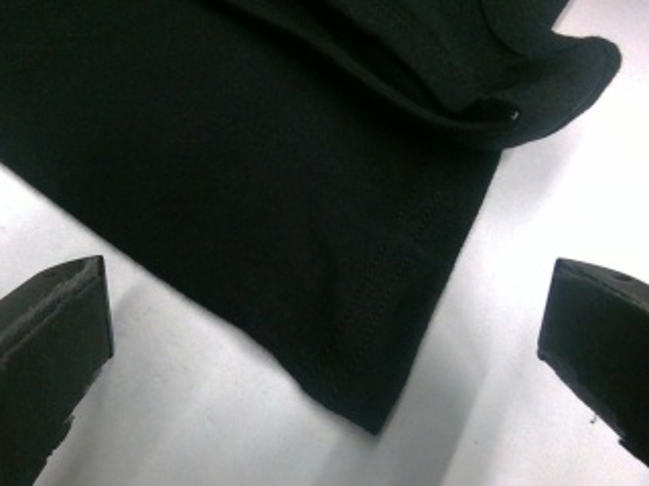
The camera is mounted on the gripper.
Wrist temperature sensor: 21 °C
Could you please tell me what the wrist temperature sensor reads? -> The wrist temperature sensor reads 21 °C.
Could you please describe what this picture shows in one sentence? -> A piece of black fabric, which looks like a garment, lies on a white surface between two dark gripper fingers.
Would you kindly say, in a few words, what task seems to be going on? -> Handling or folding cloth
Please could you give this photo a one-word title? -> Fabric
If I'm looking through this camera, how far away is the spot at [647, 185], in inches? -> 6.4
How much is the distance from the shirt at [368, 395] to the spot at [635, 428], in inches? -> 2.0
Say the depth of the shirt at [368, 395]. In inches, please. -> 4.1
Depth to the spot at [554, 416], please. In inches, please. -> 4.6
